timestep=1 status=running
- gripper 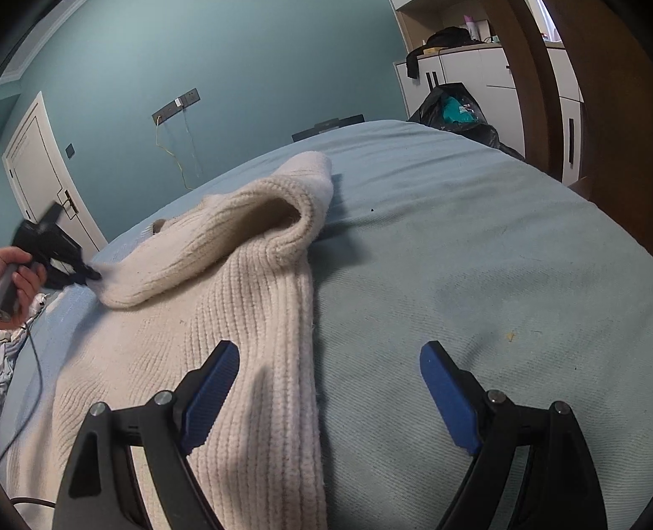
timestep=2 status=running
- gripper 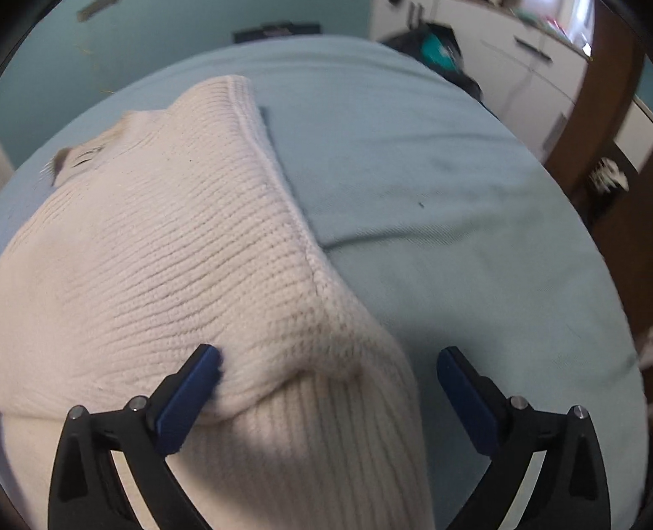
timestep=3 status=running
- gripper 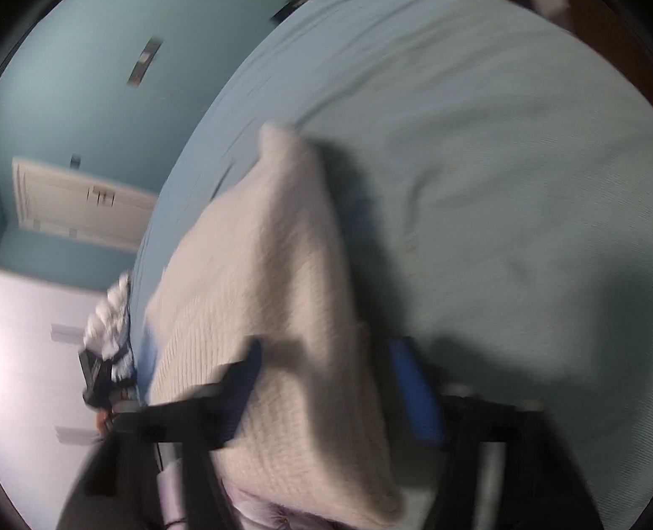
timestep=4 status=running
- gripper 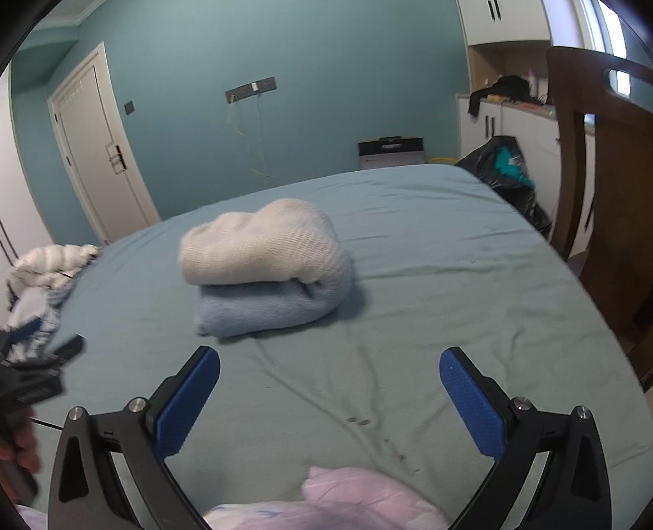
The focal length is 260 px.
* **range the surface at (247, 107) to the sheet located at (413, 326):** 1.438 meters
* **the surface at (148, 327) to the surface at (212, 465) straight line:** 0.344 meters
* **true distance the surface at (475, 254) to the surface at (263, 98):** 1.354 meters
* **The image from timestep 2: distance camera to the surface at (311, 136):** 0.193 meters
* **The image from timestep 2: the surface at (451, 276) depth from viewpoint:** 0.143 meters
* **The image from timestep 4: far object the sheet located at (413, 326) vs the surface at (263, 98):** the surface at (263, 98)
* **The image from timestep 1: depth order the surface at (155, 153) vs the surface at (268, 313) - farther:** the surface at (155, 153)
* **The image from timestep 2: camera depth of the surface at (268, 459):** 0.081 meters
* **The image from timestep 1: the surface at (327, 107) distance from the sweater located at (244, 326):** 1.423 meters
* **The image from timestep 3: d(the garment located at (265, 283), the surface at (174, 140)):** 1.577 meters
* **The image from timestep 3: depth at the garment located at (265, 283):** 0.135 meters
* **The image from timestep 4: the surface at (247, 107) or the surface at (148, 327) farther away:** the surface at (247, 107)
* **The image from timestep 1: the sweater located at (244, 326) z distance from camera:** 0.151 meters
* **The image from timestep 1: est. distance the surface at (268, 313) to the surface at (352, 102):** 1.454 meters
